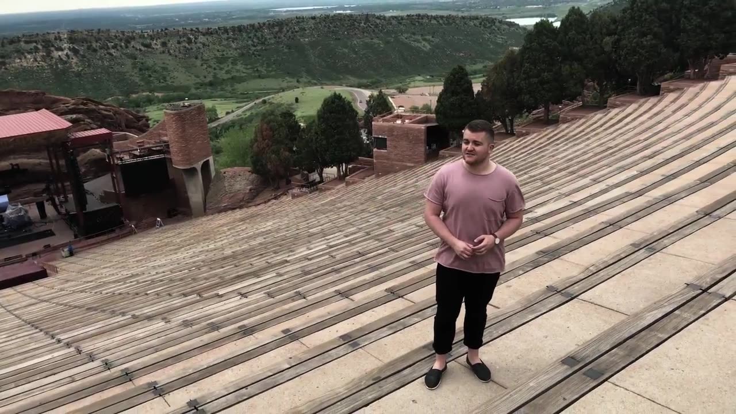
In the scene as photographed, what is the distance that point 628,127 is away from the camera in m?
14.1

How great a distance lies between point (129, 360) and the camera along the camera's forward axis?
16.9ft

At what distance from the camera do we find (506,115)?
26.6 meters

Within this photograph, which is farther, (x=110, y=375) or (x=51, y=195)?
(x=51, y=195)

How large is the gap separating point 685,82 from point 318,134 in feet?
59.5

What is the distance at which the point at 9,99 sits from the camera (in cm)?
3638

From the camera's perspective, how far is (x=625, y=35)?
2441 cm

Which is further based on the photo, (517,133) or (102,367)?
(517,133)

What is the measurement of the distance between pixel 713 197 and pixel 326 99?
24732 mm

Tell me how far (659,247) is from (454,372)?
3.09 m

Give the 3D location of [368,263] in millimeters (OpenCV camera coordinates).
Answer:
(12, 770, 7305)

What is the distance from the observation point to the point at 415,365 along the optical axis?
3.88 meters

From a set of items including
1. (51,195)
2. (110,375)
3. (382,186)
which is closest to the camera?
(110,375)

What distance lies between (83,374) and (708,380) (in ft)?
17.0

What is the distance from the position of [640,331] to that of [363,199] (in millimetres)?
12779

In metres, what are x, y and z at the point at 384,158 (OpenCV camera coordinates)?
(0.78, -2.32, 25.41)

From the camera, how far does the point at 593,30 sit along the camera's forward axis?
87.7 feet

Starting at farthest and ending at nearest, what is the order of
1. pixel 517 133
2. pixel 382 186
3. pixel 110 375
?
pixel 517 133, pixel 382 186, pixel 110 375

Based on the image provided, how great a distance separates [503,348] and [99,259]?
1855 cm

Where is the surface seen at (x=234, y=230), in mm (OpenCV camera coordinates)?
(-4193, 730, 16672)

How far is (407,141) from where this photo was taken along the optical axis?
79.8ft

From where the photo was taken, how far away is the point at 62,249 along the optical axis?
23312 mm
